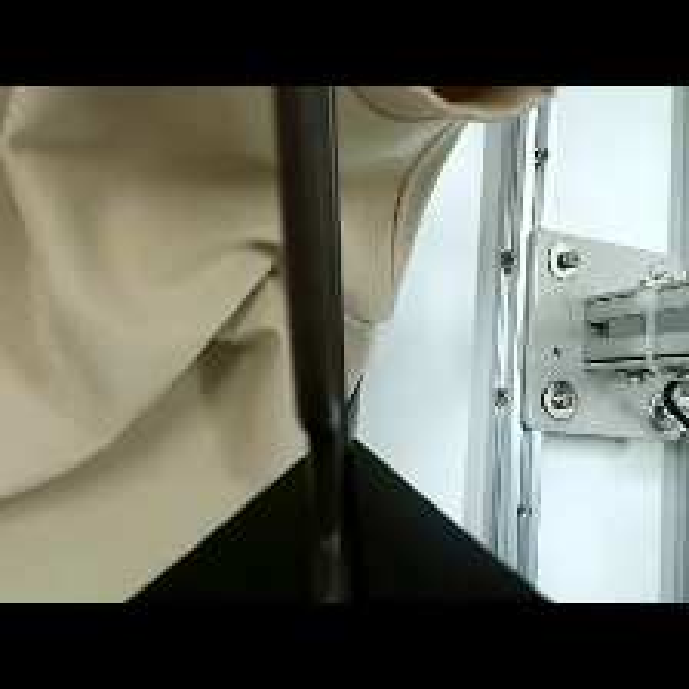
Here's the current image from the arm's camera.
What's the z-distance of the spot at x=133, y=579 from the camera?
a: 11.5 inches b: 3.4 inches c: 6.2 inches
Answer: a
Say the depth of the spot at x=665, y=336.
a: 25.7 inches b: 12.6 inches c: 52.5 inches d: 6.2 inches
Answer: b
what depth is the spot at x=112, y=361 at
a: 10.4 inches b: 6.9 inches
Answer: a
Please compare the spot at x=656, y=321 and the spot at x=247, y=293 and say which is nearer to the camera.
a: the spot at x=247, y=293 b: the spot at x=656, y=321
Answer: a
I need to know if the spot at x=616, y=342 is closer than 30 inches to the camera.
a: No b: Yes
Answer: b
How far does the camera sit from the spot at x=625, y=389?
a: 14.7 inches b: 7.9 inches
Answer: a
